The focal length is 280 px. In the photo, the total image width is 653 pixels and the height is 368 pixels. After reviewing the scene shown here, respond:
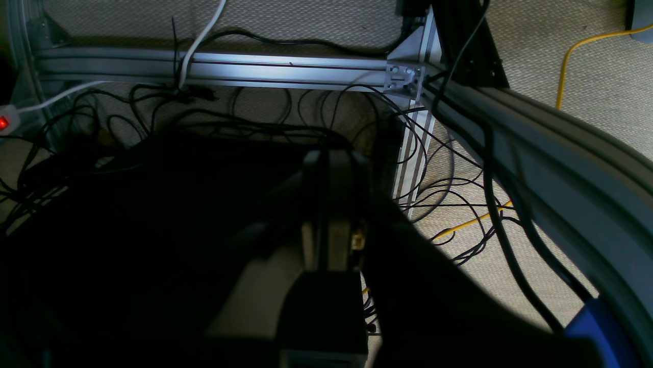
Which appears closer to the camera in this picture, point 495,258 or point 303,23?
point 303,23

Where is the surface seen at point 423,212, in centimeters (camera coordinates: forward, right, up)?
(78.4, 25.9, -7.2)

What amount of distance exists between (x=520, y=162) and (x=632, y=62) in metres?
0.688

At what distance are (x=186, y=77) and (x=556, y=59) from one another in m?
0.793

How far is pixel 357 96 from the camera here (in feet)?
1.973

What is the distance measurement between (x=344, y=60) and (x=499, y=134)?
0.357 meters

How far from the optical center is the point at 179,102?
2.024 feet

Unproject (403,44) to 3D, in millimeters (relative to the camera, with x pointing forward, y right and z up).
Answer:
(499, 129, 257)

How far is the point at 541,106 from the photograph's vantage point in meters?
0.270

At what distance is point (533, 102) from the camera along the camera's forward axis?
279 millimetres

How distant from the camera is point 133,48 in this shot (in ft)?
1.726

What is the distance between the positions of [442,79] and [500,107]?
14.5 centimetres

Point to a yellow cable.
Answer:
(564, 66)

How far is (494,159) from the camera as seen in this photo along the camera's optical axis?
24.4 cm

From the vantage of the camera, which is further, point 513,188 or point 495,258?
point 495,258

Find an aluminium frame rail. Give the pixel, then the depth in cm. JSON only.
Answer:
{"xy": [285, 69], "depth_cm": 53.1}

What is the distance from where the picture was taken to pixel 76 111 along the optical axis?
60.0cm

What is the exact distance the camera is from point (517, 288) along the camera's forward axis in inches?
37.68

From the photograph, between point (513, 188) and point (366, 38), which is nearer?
point (513, 188)
